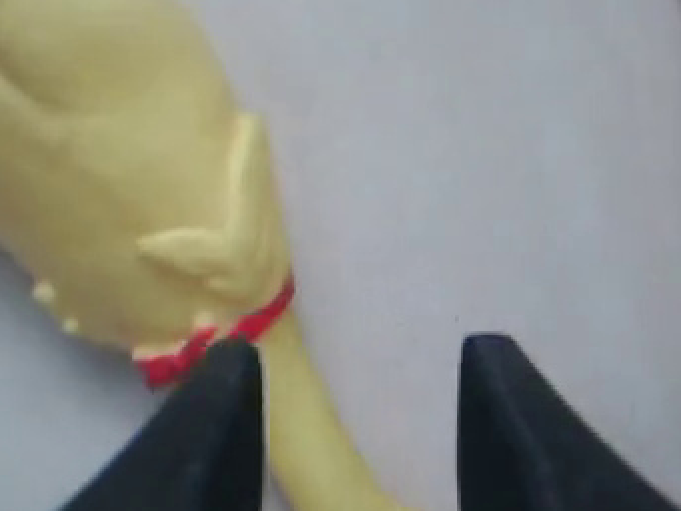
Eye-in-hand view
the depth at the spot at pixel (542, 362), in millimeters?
351
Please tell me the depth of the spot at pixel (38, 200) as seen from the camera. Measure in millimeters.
252
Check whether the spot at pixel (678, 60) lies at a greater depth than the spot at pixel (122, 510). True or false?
True.
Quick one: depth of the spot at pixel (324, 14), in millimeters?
327
